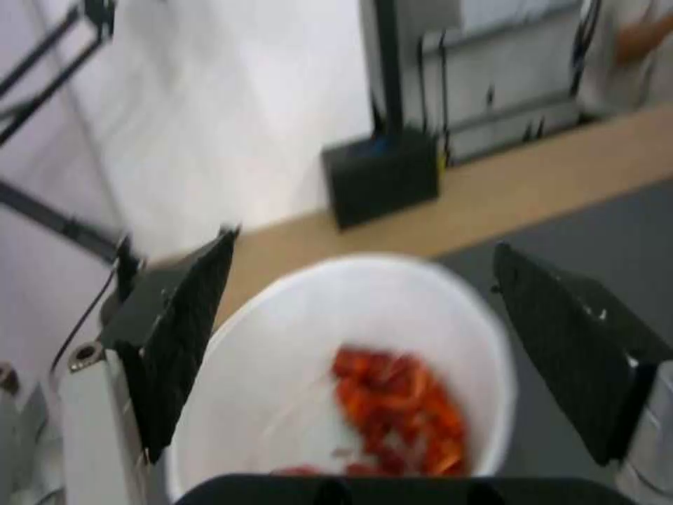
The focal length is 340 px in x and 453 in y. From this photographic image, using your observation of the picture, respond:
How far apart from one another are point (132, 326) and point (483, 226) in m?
0.55

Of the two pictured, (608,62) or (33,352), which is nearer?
(33,352)

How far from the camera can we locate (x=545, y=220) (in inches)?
20.55

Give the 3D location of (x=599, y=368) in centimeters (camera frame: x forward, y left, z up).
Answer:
(8.0, -6.2, -2.0)

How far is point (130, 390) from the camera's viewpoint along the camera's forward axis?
81 millimetres

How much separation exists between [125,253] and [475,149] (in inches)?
121.65

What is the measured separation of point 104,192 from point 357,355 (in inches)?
23.14

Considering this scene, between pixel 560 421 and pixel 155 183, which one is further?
pixel 155 183

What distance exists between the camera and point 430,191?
64.7cm

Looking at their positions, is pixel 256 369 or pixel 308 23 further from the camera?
pixel 308 23

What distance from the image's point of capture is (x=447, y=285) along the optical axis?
294 millimetres

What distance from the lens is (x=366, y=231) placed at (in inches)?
24.65

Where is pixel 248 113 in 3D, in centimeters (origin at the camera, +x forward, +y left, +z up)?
(67.7, 17.2, 20.9)

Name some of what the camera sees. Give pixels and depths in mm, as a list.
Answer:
- bowl (294, 393): 335 mm
- red shells (399, 406): 294 mm

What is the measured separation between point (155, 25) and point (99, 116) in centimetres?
17.3

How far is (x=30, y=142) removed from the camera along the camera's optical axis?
23.58 inches

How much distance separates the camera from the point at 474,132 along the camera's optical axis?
9.990 feet

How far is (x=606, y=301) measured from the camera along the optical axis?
86 millimetres
